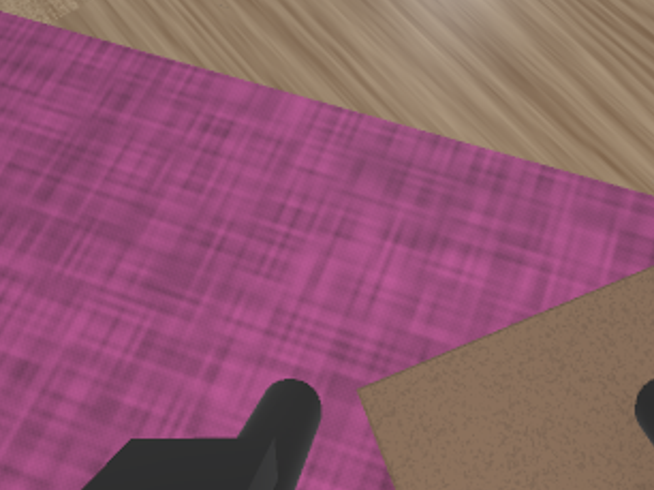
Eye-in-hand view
farther of point (608,242) and point (610,313) - point (608,242)
estimated 3D distance, point (244,242) to point (533,337) - 0.16 m
camera-to-point (469,247) distance - 0.26 m
point (496,294) camera distance - 0.24 m
point (533,337) camera depth - 0.14 m
Euclidean point (608,242)–point (379,191) - 0.10 m
